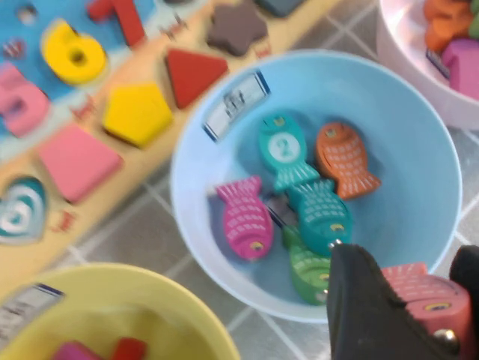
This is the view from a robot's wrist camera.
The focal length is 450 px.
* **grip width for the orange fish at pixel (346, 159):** 0.026 m
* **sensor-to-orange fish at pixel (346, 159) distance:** 0.228 m
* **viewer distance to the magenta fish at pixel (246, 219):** 0.219 m
